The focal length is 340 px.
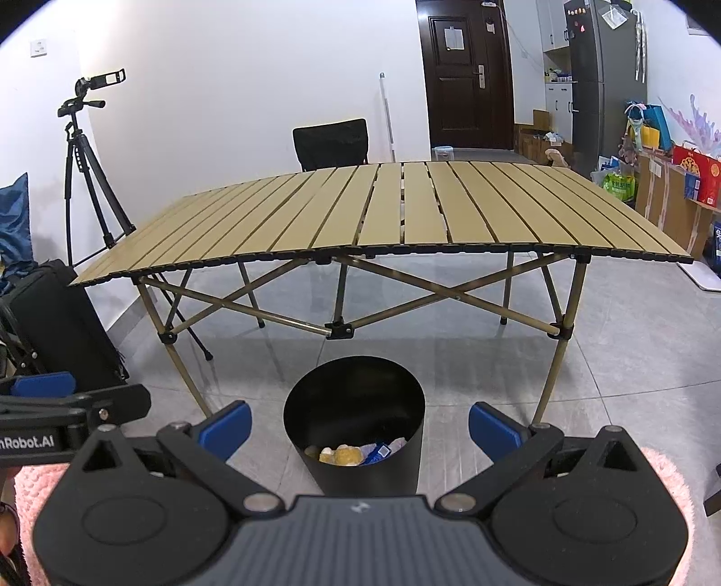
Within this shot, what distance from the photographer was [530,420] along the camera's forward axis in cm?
71.1

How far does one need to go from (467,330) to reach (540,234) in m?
0.631

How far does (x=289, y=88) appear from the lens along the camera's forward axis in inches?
63.87

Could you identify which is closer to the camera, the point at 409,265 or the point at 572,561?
the point at 572,561

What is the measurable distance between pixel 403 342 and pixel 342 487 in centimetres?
58.9

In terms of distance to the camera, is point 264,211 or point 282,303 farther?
point 282,303

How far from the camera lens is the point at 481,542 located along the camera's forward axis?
45 millimetres

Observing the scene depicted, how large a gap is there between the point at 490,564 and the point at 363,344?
3.178 ft

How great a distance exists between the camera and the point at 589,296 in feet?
3.453

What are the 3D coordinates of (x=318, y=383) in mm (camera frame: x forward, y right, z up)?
(568, -75, -99)

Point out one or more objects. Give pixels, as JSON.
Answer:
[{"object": "pink rug", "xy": [663, 469]}]

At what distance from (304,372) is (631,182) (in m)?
2.589

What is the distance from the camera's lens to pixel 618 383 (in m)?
0.731

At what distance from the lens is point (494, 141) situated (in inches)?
138.50

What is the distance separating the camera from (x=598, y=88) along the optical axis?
5.223ft

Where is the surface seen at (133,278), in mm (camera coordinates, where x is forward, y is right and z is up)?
(535, -443, 91)

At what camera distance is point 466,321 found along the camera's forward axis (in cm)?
103.4

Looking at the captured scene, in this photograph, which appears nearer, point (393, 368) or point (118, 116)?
point (393, 368)
